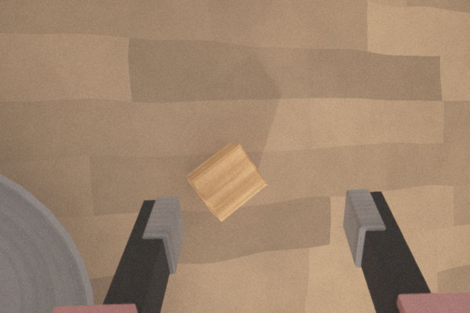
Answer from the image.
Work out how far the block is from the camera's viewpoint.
22 cm.
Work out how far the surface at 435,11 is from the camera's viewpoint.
30 cm.
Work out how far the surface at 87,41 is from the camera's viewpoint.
22 cm.
